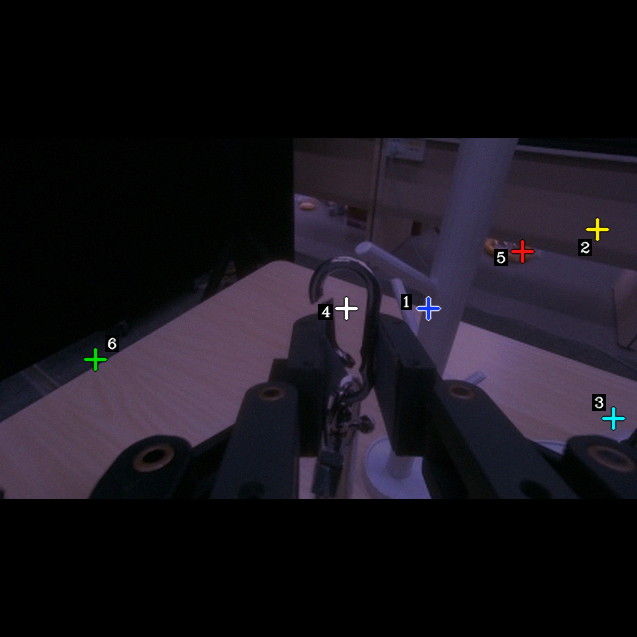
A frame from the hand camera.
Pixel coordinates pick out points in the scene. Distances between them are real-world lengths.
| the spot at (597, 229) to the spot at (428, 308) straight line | 1430 millimeters |
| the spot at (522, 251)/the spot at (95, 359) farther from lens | the spot at (522, 251) |
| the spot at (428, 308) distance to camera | 167 millimeters |
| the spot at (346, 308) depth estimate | 469 millimeters |
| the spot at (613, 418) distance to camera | 319 millimeters |
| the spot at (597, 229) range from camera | 1179 millimeters |
